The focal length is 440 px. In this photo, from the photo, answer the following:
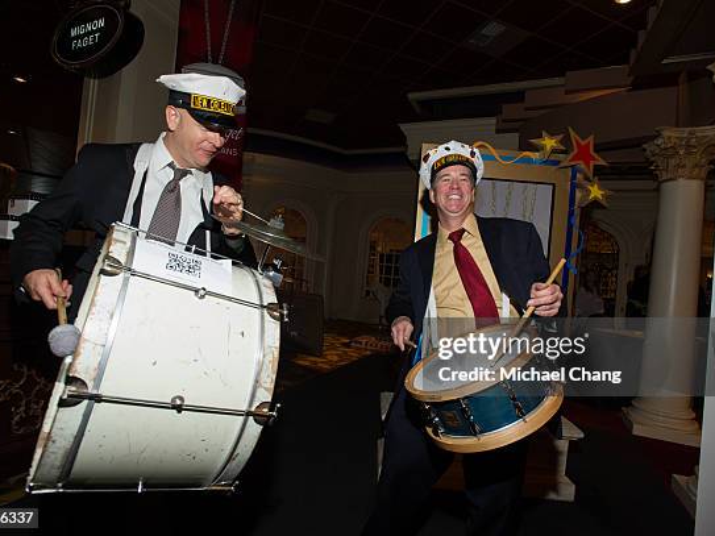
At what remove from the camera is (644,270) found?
8704 millimetres

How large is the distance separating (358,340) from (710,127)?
6.16 metres

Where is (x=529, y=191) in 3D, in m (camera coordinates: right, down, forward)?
(1.28, -0.57, 3.32)

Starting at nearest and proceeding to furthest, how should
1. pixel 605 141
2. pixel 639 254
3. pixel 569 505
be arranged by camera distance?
pixel 569 505 → pixel 605 141 → pixel 639 254

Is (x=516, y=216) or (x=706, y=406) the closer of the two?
(x=706, y=406)

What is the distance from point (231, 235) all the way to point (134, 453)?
0.78m

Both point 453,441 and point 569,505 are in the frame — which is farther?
point 569,505

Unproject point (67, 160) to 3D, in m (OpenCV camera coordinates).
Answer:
(-4.10, -1.53, 6.23)

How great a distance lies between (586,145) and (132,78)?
12.8 ft

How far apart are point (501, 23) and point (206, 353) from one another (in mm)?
5787

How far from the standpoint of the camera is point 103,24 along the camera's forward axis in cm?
318

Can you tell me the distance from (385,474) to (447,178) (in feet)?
4.23

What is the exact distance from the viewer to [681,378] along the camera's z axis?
15.6ft

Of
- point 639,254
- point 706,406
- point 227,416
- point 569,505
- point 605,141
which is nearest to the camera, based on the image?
point 227,416

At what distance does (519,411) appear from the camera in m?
1.32

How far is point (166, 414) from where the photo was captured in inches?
44.2

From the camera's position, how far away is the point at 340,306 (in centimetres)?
1263

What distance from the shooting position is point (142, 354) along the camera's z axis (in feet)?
3.55

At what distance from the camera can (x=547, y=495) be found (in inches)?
116

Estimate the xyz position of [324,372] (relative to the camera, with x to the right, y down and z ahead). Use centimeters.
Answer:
(-46, 143, 612)

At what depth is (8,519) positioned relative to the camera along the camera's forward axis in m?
2.00

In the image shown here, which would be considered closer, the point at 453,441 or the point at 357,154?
the point at 453,441

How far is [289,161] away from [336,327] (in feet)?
14.6
